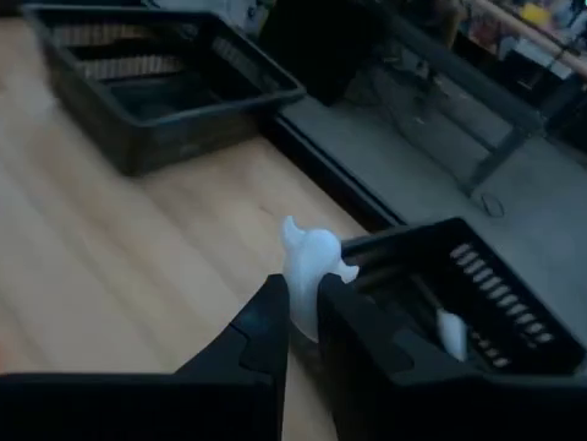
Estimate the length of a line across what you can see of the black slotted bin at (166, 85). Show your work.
Physical span ≈ 16.7 cm
Edge pixels: (53, 89), (302, 96)
Apparent span = √((302 - 53)² + (96 - 89)²) = 249 px
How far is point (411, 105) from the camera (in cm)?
288.7
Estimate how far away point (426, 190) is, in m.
2.208
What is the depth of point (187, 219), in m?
0.242
